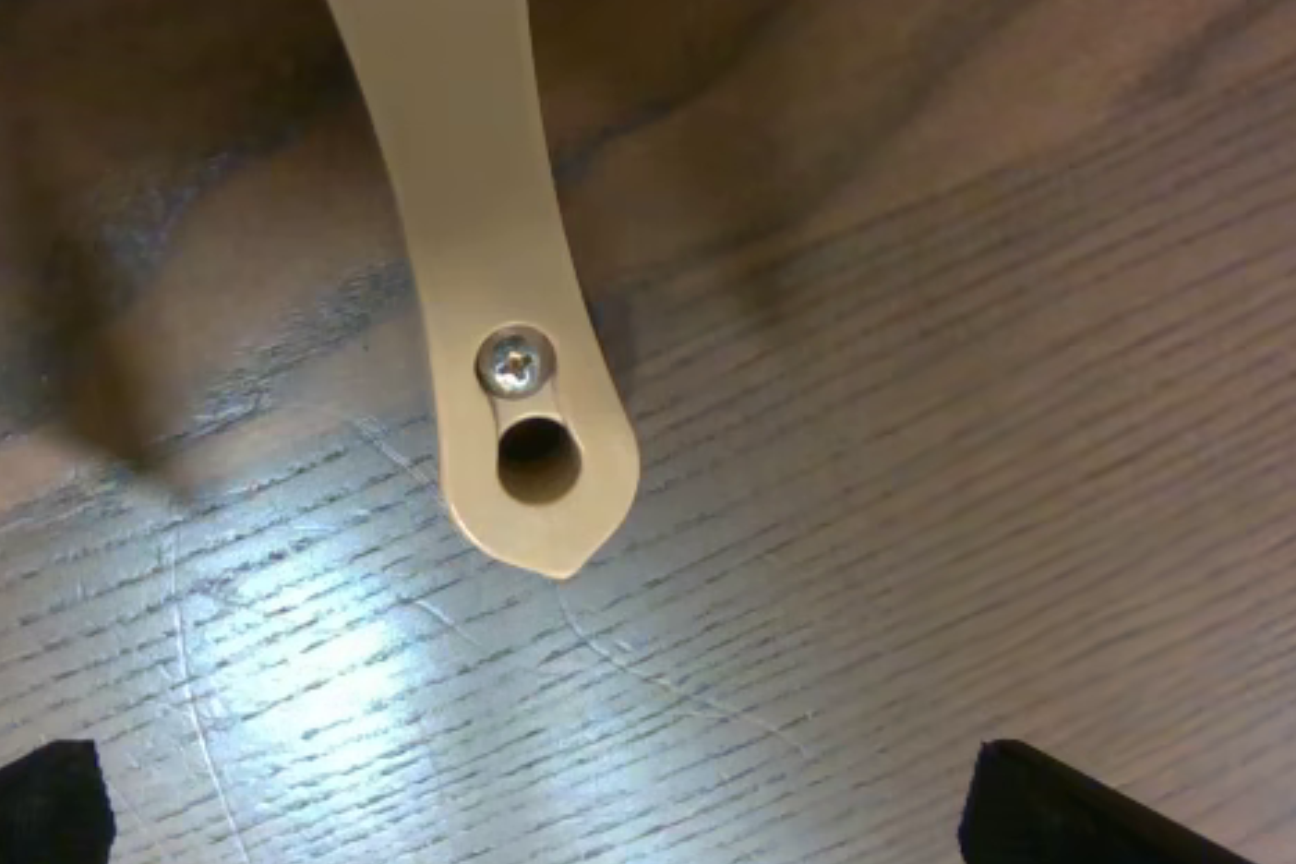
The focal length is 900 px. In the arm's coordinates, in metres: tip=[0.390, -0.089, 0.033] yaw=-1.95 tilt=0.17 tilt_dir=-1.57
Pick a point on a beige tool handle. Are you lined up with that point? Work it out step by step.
Beige tool handle: at (541, 463)
Spot straight below the gripper: (483, 615)
Gap right in the image ≈ 0.006 m
Gap up in the image ≈ 0.028 m
Image right, in the arm's axes = (cos(yaw), sin(yaw)) = (cos(-1.95), sin(-1.95)) = (-0.370, -0.929)
Image up, in the arm's axes = (-sin(yaw), cos(yaw)) = (0.929, -0.370)
Move = gap right × image right + gap up × image up = 0.006 × (-0.370, -0.929) + 0.028 × (0.929, -0.370) = (0.024, -0.016) m
Target = tip + move = (0.390, -0.089) + (0.024, -0.016) = (0.414, -0.105) m
Distance to move = √(0.024² + (-0.016)²) = 0.029 m
Lined up (within 0.02 m)? 0.029 ≥ 0.02, so no
